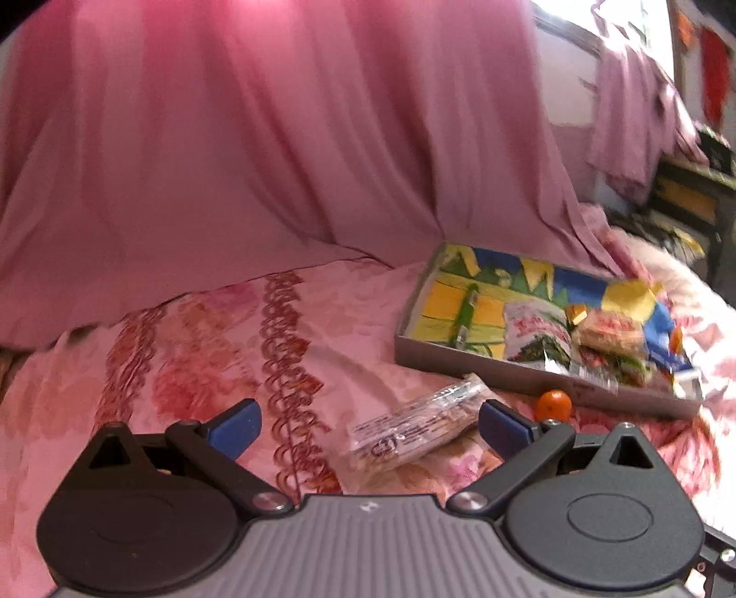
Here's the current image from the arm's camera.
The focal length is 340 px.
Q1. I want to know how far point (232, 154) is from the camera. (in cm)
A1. 47 centimetres.

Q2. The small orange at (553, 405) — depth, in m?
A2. 0.25 metres.

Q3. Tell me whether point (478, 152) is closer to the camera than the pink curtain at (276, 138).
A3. No.

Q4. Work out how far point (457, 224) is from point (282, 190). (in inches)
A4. 13 inches.

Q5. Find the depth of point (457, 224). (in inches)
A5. 25 inches.

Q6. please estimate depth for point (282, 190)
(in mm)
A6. 516 millimetres.

